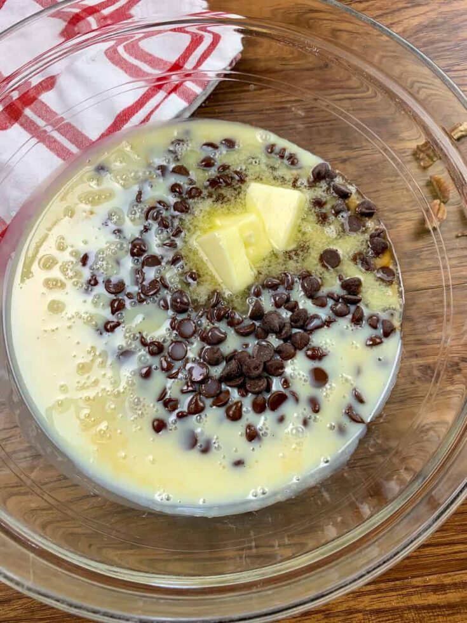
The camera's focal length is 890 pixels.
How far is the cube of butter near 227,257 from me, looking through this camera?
about 410 millimetres
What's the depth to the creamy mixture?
about 415 millimetres
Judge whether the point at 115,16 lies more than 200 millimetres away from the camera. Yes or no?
yes
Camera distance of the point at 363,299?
about 426 millimetres
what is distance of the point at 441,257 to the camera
about 438 millimetres
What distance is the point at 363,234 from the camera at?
about 436 millimetres
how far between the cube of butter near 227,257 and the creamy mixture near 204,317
about 30 millimetres
